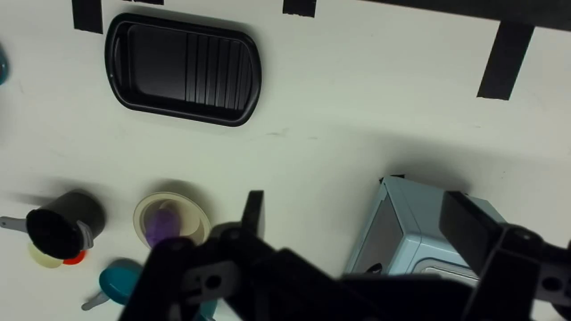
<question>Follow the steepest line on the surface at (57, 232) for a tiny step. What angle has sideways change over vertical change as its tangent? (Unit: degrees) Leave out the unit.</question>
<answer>89</answer>
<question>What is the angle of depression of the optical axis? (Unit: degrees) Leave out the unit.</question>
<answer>66</answer>
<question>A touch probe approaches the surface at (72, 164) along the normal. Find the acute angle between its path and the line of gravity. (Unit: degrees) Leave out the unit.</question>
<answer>0</answer>
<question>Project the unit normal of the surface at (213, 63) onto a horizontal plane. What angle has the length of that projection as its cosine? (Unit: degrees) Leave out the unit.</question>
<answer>88</answer>
